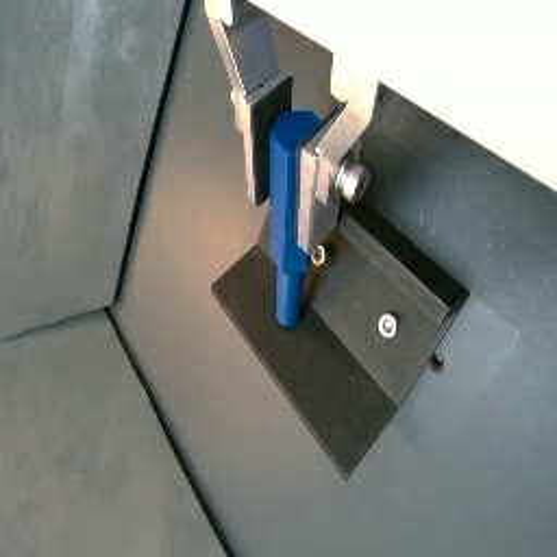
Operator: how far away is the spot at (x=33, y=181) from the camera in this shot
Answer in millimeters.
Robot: Estimated at 324 millimeters.
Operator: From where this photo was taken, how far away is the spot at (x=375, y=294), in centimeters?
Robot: 18.7 centimeters or so.
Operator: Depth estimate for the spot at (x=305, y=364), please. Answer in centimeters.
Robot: The spot at (x=305, y=364) sits about 19.5 centimeters away.
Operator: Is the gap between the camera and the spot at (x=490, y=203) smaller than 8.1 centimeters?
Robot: nope
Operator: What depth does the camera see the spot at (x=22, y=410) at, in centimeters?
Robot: I'd say 34.7 centimeters.
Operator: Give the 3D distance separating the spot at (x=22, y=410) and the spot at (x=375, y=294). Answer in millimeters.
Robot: That's roughly 365 millimeters.
